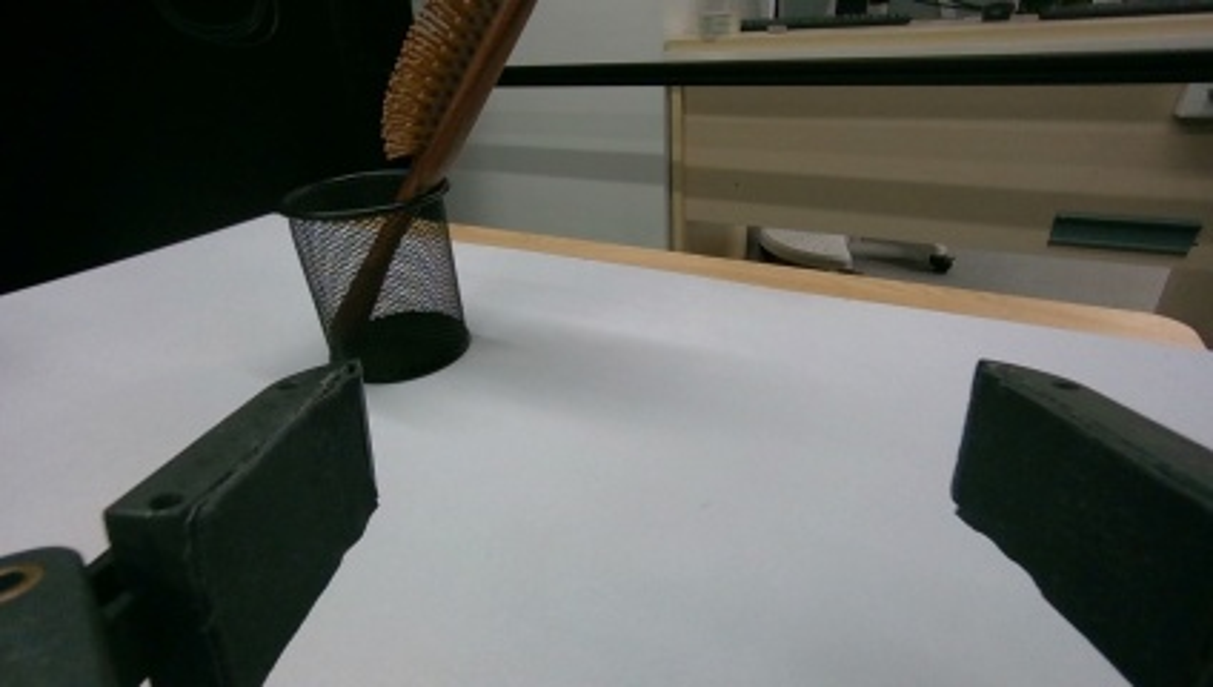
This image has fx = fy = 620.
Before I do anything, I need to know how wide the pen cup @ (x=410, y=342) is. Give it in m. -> My estimate is 0.075 meters.
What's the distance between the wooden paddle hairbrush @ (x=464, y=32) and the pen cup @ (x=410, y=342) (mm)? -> ~157 millimeters
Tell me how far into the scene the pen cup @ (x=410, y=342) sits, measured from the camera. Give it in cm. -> Estimated at 33.8 centimeters.
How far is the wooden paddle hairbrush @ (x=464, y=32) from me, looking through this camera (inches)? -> Its depth is about 11.2 inches.
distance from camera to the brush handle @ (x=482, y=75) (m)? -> Close to 0.290 meters.
